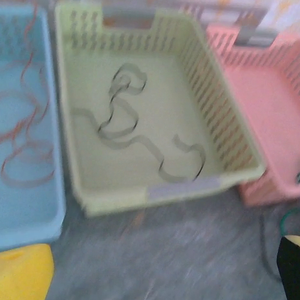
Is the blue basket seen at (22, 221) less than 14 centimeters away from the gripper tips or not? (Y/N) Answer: N
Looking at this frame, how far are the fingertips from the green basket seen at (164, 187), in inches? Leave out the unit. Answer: 6.0
